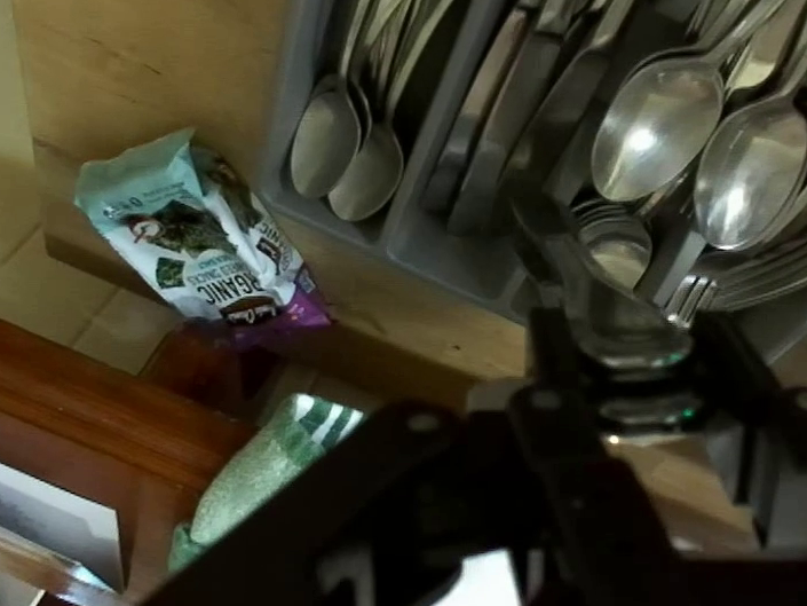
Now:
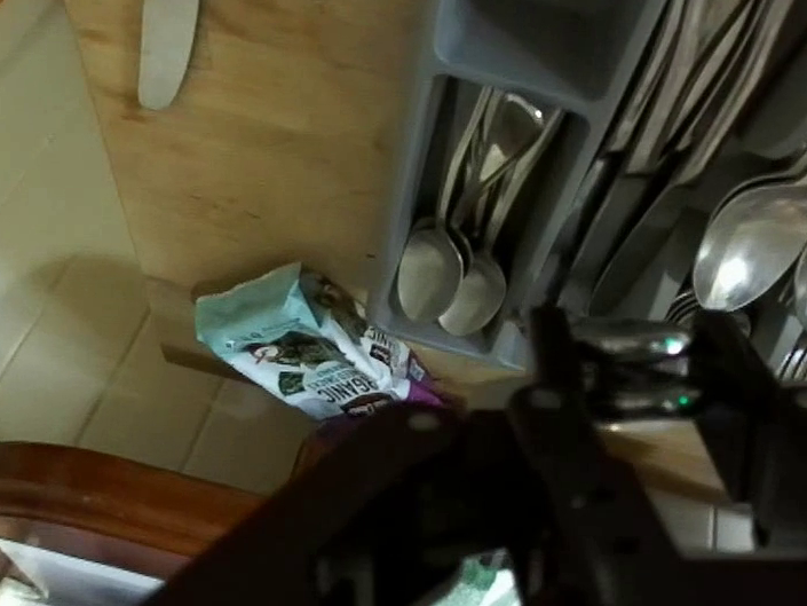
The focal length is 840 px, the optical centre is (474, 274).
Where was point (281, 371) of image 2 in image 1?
[160, 257]
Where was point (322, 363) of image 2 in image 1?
[204, 251]
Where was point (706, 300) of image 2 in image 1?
[604, 187]
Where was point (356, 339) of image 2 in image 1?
[244, 227]
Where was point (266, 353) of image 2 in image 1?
[145, 230]
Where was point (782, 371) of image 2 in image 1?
[678, 300]
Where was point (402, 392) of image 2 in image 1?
[285, 295]
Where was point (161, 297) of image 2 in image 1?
[49, 170]
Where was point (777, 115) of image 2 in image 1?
out of view
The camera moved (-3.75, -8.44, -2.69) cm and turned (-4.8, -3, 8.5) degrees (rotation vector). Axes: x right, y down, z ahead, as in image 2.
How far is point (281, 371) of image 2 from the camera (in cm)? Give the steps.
In image 1: (160, 257)
Lens distortion: small
Corrected for the turn = (160, 257) rotated by (4.8, 3, -8.5) degrees = (204, 230)
Shift in y = 230 - 371 = -141 px
Pixels from centre = 230 - 274 = -44 px
Depth = (focal length * move down - pixels from centre * move ahead) / shift = (840 * (-8.44) - (-44) * (-2.69)) / (-141) = (-7089.6 - 118.36) / (-141) = -7207.96 / (-141) = 51.1 cm
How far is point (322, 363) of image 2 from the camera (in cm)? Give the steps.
In image 1: (204, 251)
Lens distortion: small
Corrected for the turn = (204, 251) rotated by (4.8, 3, -8.5) degrees = (245, 218)
Shift in y = 218 - 363 = -145 px
Pixels from centre = 218 - 274 = -56 px
Depth = (focal length * move down - pixels from centre * move ahead) / shift = (840 * (-8.44) - (-56) * (-2.69)) / (-145) = (-7089.6 - 150.64) / (-145) = -7240.24 / (-145) = 49.9 cm
